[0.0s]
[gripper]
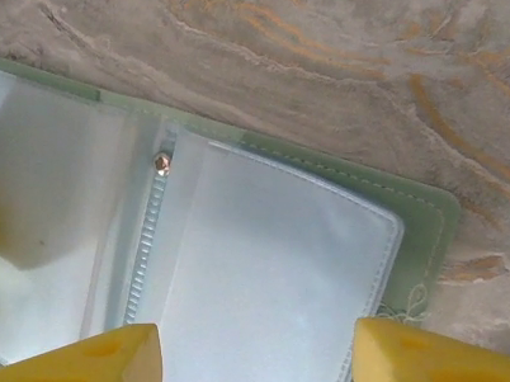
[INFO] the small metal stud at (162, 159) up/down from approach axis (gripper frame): 0.4 inches up
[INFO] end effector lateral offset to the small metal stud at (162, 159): 1.1 inches to the left
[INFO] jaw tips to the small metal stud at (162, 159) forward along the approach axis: 2.4 inches
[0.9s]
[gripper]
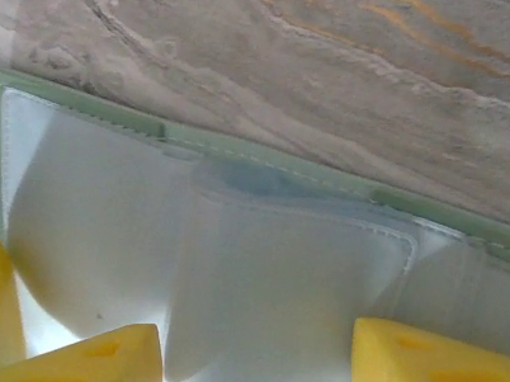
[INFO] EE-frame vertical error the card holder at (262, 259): 0.4 inches up
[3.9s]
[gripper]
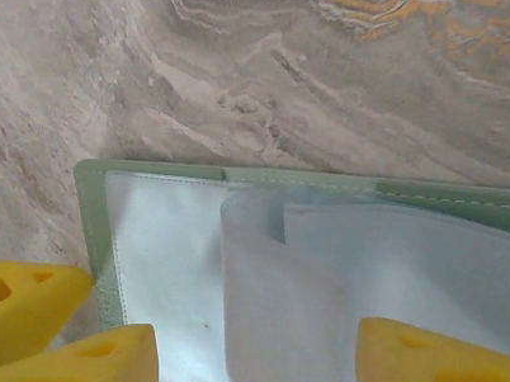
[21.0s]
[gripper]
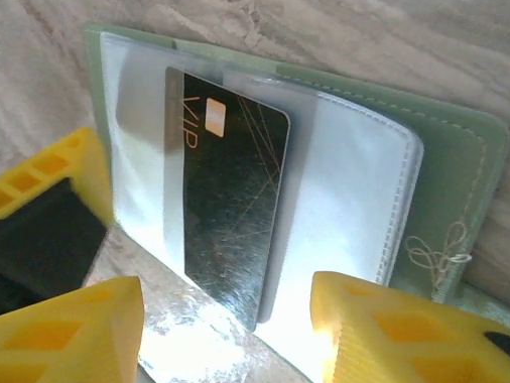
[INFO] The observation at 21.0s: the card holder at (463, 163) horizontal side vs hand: right
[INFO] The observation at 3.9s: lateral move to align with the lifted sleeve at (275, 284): 0.2 inches to the right
